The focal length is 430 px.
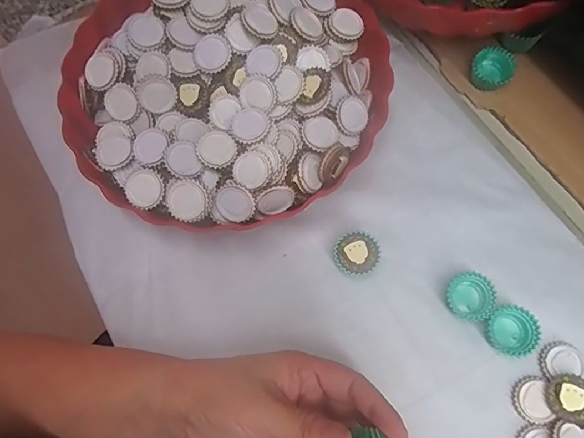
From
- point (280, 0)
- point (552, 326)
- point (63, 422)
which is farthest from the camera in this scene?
point (280, 0)

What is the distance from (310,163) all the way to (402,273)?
0.343 feet

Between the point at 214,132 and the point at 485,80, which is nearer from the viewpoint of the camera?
the point at 214,132

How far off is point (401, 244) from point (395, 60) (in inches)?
6.46

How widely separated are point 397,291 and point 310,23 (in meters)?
0.21

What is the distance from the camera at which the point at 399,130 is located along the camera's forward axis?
0.35 metres

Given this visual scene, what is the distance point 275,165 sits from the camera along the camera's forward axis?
0.29 m

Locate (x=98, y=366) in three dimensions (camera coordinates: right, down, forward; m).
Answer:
(-0.132, 0.100, 0.282)

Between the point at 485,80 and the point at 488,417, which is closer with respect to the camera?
the point at 488,417

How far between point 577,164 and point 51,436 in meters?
0.42

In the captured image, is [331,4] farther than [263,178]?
Yes

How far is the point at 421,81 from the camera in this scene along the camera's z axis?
365 mm

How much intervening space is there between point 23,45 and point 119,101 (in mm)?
164

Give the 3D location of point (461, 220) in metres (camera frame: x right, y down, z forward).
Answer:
(0.126, 0.002, 0.323)

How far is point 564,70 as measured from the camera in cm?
35.5

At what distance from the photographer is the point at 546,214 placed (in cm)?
32.4

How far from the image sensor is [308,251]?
320 mm

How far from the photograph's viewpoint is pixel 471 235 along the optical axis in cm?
31.9

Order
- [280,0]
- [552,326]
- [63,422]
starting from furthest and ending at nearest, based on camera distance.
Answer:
[280,0] → [552,326] → [63,422]

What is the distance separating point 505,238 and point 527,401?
4.39 inches

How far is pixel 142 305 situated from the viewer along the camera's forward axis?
31.4cm

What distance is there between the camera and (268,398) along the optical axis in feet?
0.78

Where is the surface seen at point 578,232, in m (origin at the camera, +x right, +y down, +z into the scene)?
(0.211, 0.010, 0.320)
